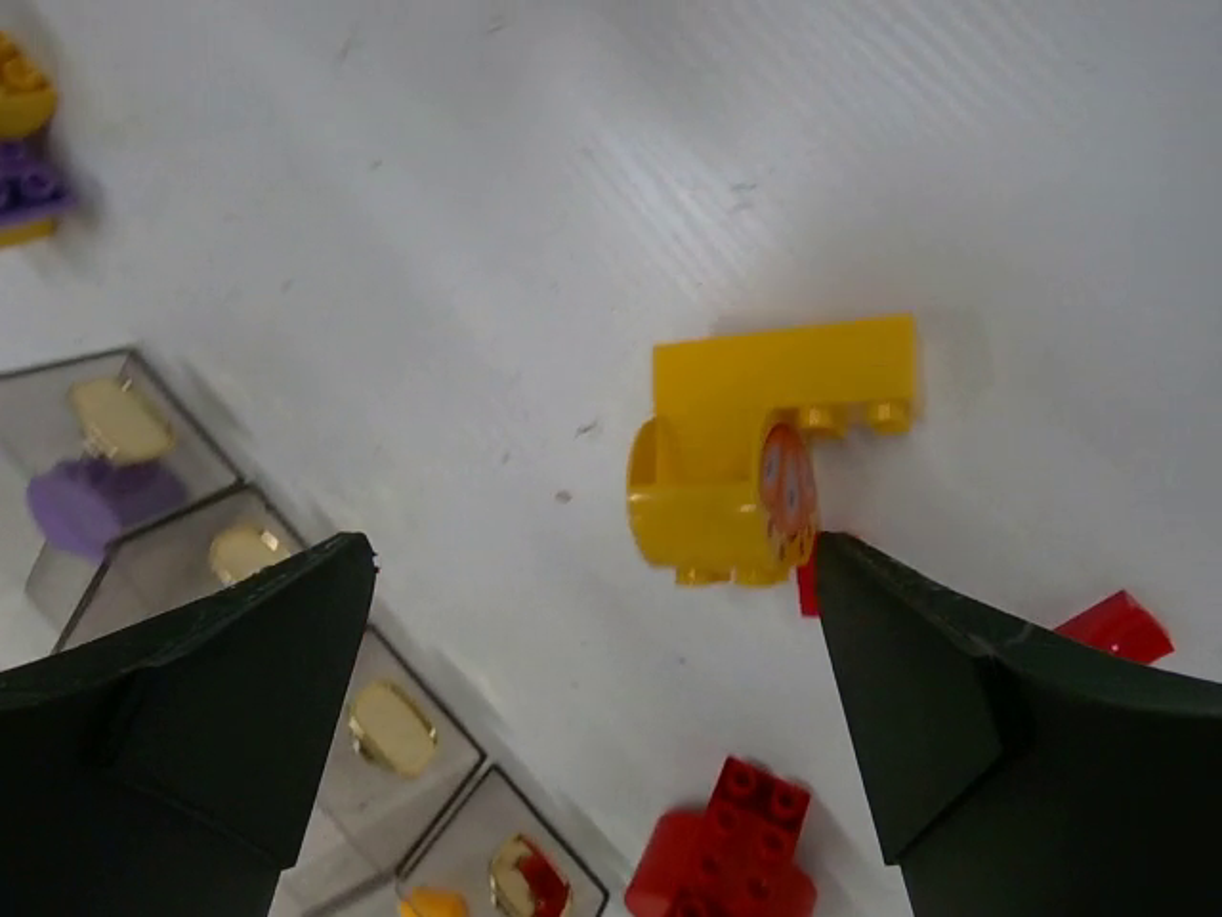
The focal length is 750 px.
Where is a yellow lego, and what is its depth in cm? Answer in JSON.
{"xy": [722, 505], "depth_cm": 16.6}
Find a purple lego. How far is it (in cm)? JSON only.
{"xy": [86, 501], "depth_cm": 31.7}
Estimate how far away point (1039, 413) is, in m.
0.19
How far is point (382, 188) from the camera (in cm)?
24.2
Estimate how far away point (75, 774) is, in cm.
7.1
